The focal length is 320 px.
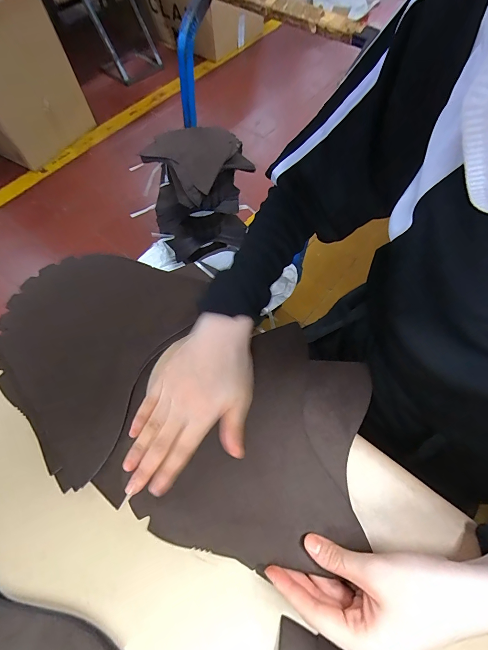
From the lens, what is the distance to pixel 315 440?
1.013ft

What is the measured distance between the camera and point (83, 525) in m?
0.280

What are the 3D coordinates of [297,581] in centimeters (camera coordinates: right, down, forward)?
(4.2, 20.1, 24.9)

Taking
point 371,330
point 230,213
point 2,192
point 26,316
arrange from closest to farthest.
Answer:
point 26,316 → point 371,330 → point 230,213 → point 2,192

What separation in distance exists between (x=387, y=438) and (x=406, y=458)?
0.102ft

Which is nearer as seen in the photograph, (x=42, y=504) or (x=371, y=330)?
(x=42, y=504)

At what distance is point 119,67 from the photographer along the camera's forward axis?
1906 mm

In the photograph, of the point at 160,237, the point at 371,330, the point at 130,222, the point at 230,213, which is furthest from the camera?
the point at 130,222

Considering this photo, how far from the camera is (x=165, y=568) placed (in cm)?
27.0

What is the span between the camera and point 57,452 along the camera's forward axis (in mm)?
305

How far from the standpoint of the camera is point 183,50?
78.4 centimetres

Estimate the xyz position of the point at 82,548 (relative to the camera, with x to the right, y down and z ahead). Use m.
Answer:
(-0.139, 0.192, 0.273)

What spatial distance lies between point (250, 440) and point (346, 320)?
0.787 ft

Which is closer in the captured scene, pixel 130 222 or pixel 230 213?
pixel 230 213

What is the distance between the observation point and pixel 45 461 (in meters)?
0.303

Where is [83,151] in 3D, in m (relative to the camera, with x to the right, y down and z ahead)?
(-0.838, -0.908, 1.662)

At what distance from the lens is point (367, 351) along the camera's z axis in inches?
16.73

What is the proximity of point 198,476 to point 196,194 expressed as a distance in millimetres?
709

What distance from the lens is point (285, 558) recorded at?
260 millimetres

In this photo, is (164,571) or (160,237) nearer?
(164,571)

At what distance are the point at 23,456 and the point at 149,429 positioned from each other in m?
0.127

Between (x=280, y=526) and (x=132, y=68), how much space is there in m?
2.544

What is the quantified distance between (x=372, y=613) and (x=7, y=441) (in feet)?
1.131
